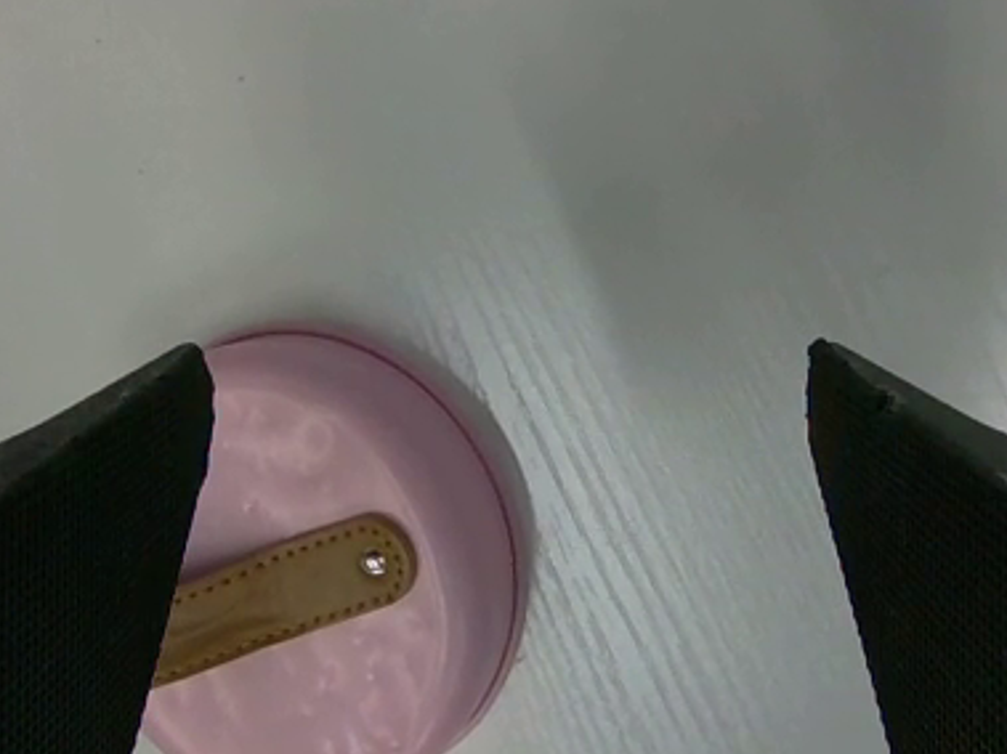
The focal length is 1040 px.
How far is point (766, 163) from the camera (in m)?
0.207
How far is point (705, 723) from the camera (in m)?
0.218
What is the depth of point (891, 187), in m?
0.200
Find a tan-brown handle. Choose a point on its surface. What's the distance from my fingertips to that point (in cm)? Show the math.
Where the fingertips would meet: at (502, 370), depth ≈ 14.9 cm
Tan-brown handle: at (346, 569), depth ≈ 21.4 cm
Ahead = object depth − fingertip depth = 21.4 − 14.9 = 6.5 cm
Right of the fingertips ≈ -3.3 cm
Down from the fingertips ≈ 5.0 cm
Straight-line distance = √(ahead² + right² + down²) = √(6.5² + (-3.3)² + 5.0²) = 8.8 cm
